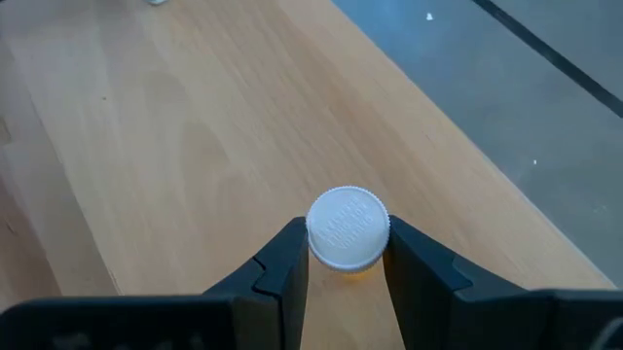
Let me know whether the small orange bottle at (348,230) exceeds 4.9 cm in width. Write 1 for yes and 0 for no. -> 0
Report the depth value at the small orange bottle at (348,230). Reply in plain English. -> Looks like 9.5 cm.
